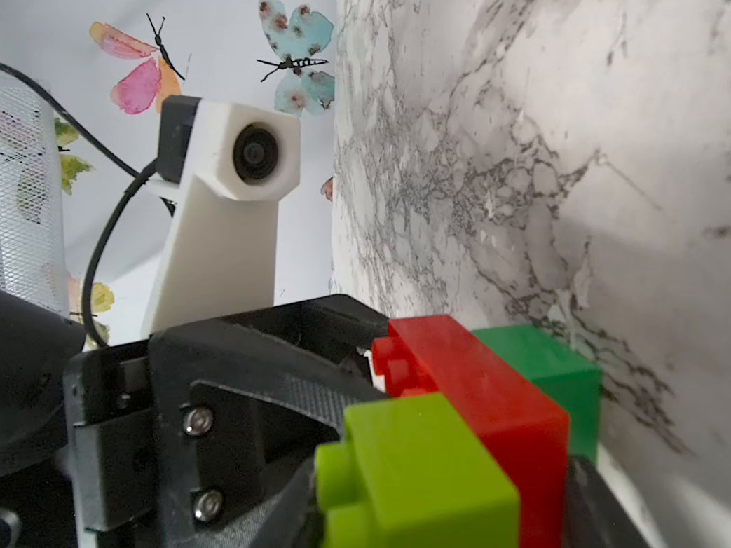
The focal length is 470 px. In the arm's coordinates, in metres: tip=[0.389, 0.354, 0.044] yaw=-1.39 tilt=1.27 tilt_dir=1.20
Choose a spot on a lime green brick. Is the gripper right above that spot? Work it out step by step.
Lime green brick: at (419, 501)
Where the gripper would land: (581, 464)
Gap right in the picture ≈ 0.029 m (measured in the arm's xy plane; from this camera angle, the point appears left of the landing spot)
Gap up in the picture ≈ 0.012 m (measured in the arm's xy plane; from this camera angle, the point appears below the landing spot)
Picture right, in the arm's axes = (cos(yaw), sin(yaw)) = (cos(-1.39), sin(-1.39)) = (0.180, -0.984)
Picture up, in the arm's axes = (-sin(yaw), cos(yaw)) = (0.984, 0.180)
Move = gap right * picture right + gap up * picture up = 0.029 * (0.180, -0.984) + 0.012 * (0.984, 0.180) = (0.017, -0.026) m
Target = tip + move = (0.389, 0.354) + (0.017, -0.026) = (0.406, 0.328) m
Length of the move = sqrt(0.017^2 + (-0.026)^2) = 0.031 m
Lined up (within 0.02 m)? 0.031 >= 0.02, so no
